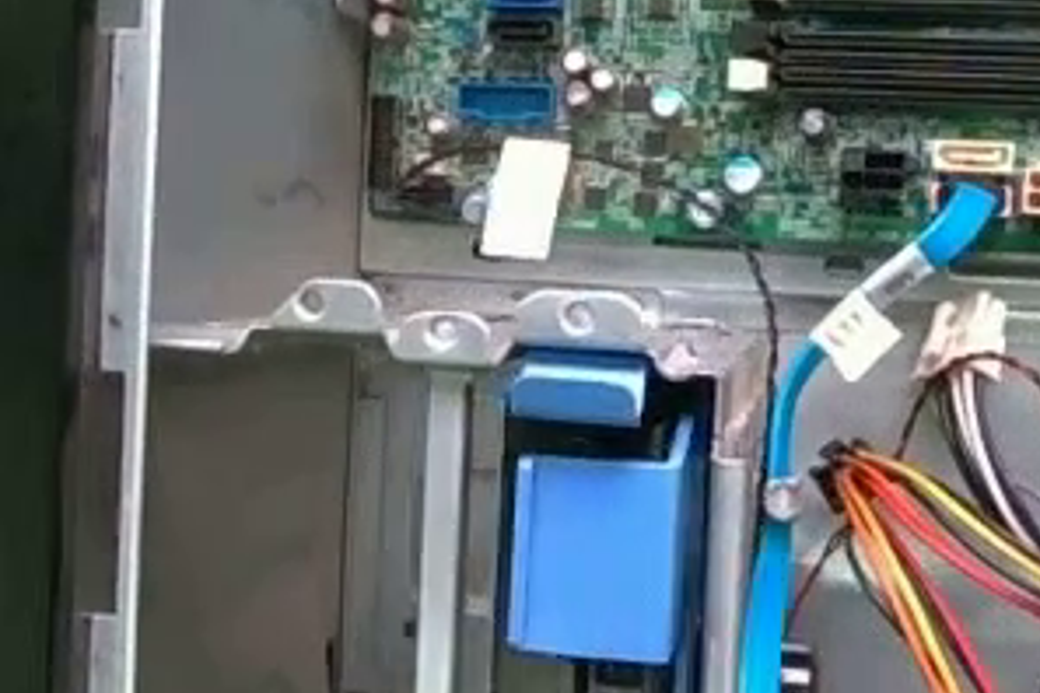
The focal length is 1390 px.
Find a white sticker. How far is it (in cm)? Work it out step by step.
Location: (530, 166)
Edge pixels: (513, 255), (536, 142)
Size in the image = sqrt((536 - 513)^2 + (255 - 142)^2) = 115 px
True size: about 2.3 cm
Depth = focal length * true size / size in the image = 1390 * 2.3 / 115 = 27.8 cm
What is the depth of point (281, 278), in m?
0.29
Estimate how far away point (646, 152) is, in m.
0.32
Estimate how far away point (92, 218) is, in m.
0.18
